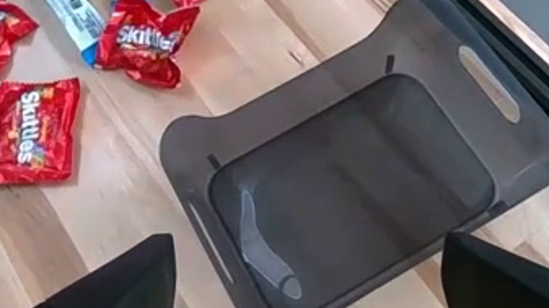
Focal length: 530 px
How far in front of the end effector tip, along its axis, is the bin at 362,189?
9.5 inches
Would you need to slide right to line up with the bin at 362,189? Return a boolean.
True
